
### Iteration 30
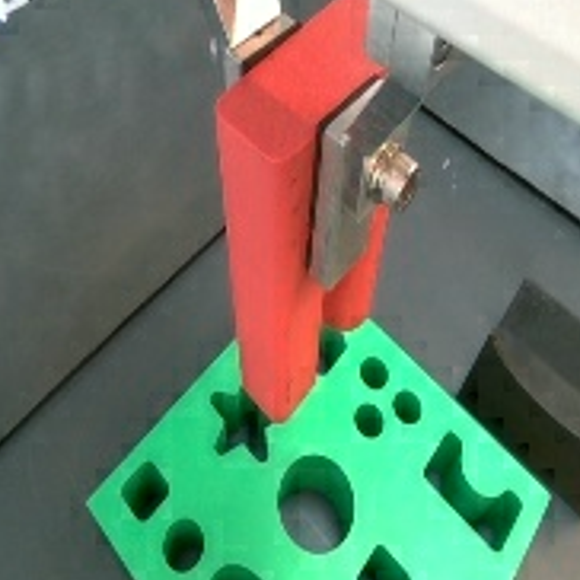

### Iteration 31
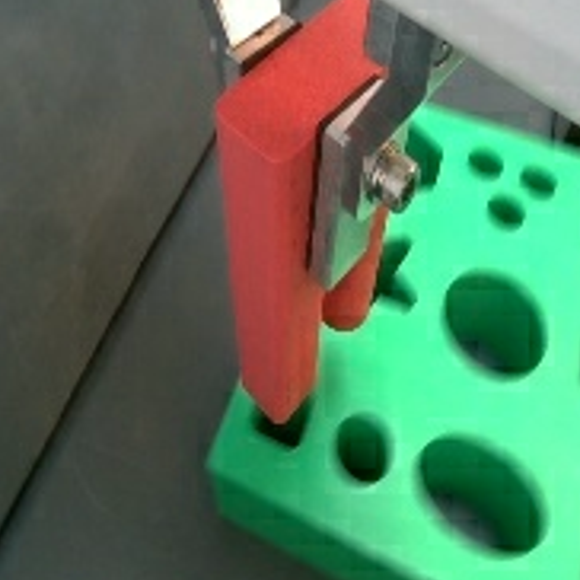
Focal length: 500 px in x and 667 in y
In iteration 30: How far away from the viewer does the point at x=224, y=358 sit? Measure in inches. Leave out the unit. 15.3
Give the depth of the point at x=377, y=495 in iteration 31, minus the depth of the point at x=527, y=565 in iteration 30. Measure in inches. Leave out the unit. -6.3
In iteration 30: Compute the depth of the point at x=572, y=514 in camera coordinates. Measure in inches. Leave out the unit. 15.8
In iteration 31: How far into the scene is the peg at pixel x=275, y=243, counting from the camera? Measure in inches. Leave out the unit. 5.1
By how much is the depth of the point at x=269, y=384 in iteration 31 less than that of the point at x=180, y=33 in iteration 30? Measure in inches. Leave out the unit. 11.5
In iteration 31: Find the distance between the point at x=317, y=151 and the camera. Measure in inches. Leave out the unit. 4.8
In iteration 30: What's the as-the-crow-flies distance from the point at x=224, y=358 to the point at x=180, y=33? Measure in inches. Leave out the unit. 9.5
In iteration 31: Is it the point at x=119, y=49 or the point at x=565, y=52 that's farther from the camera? point at x=119, y=49
